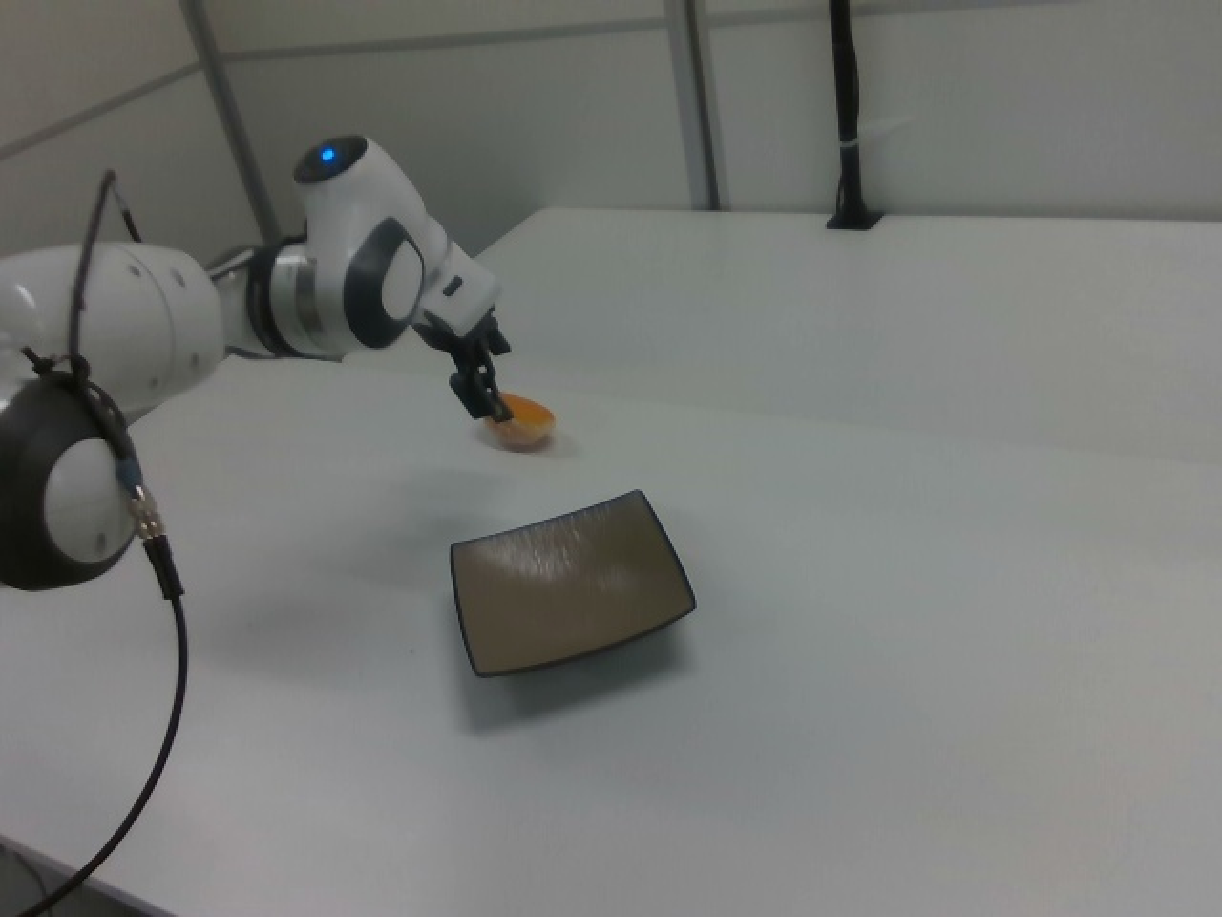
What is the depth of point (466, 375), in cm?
113.7
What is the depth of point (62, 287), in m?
0.689
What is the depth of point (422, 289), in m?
1.064
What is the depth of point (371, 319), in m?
0.964
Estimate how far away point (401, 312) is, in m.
0.988
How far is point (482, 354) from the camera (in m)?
1.173
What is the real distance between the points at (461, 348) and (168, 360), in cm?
41.8
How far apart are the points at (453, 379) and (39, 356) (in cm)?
50.2
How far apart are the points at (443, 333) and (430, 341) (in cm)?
2.2
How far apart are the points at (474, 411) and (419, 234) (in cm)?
20.8
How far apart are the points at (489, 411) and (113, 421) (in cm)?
53.0
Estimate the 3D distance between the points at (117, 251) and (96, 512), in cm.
20.7
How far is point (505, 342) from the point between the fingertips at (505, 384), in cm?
4.8
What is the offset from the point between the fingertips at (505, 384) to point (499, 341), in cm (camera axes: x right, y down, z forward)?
-0.7, -4.8, 0.7
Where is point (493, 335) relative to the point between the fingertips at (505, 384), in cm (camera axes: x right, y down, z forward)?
-1.2, -5.4, -0.1
